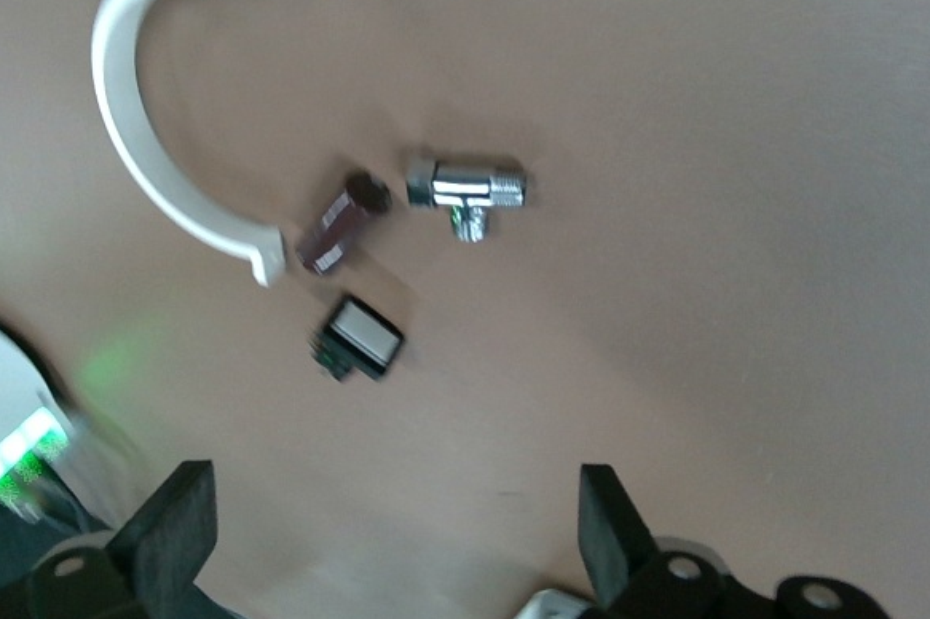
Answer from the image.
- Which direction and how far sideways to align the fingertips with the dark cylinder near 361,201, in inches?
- left by 1 inch
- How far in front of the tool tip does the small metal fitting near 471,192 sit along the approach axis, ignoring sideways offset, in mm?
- 149 millimeters
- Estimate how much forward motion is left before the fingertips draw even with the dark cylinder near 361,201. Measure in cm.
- 16 centimeters
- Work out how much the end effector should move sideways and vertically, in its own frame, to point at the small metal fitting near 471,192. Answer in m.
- right by 0.03 meters, up by 0.08 meters
